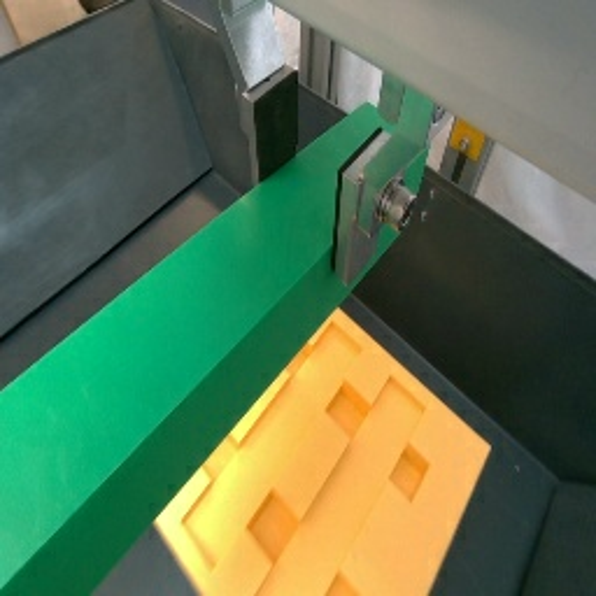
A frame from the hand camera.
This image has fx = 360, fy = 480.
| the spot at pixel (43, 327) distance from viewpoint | 44 centimeters |
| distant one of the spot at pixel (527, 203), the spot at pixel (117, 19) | the spot at pixel (117, 19) |
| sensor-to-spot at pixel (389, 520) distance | 30 centimeters |
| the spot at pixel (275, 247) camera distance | 13 centimeters |
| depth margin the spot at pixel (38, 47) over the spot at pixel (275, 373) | 32 centimeters |
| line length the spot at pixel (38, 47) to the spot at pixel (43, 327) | 26 centimeters |
